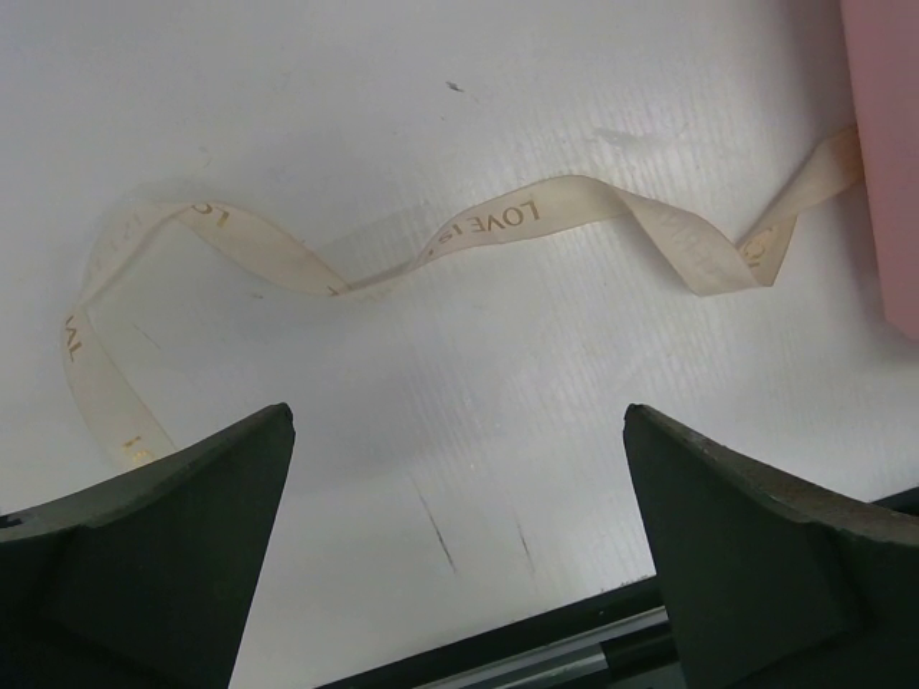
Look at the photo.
sensor-to-cream ribbon distance (inches):
10
L/R of the cream ribbon w.r.t. gripper:
right
